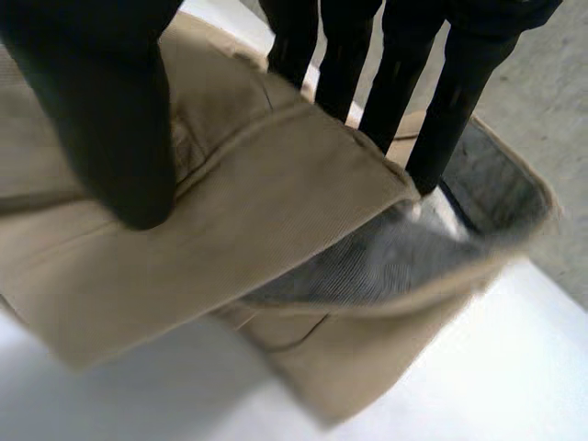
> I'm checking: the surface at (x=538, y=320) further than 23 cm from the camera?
yes
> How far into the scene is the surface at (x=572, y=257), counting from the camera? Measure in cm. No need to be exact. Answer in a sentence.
Relative to the camera, the surface at (x=572, y=257) sits at a depth of 52 cm.
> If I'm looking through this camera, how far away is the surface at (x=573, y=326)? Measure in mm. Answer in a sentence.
The range from the camera to the surface at (x=573, y=326) is 467 mm.
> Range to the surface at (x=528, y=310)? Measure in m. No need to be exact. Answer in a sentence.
The distance from the camera to the surface at (x=528, y=310) is 0.44 m.
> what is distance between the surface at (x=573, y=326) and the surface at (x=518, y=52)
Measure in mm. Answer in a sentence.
Measured in 3D, the distance from the surface at (x=573, y=326) to the surface at (x=518, y=52) is 379 mm.
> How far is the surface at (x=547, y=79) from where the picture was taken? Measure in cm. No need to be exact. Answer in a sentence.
The surface at (x=547, y=79) lies at roughly 49 cm from the camera.
